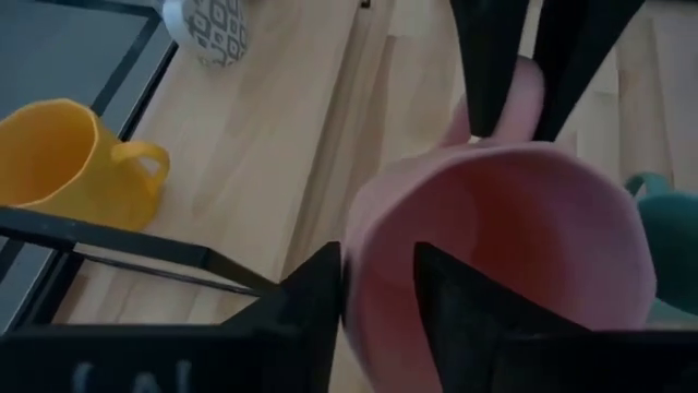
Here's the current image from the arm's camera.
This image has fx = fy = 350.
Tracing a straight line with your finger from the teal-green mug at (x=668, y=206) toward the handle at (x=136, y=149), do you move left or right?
left
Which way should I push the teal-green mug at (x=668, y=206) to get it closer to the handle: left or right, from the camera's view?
left
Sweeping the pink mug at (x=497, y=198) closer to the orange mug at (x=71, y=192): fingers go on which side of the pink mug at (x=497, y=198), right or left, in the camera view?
right
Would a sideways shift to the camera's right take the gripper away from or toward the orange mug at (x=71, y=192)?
away from
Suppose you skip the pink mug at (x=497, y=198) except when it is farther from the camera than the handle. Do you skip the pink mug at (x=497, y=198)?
yes
